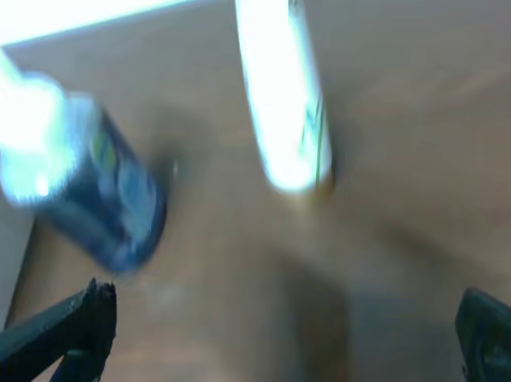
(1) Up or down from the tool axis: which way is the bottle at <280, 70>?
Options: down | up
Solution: up
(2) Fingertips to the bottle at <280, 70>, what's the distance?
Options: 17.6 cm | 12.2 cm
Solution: 12.2 cm
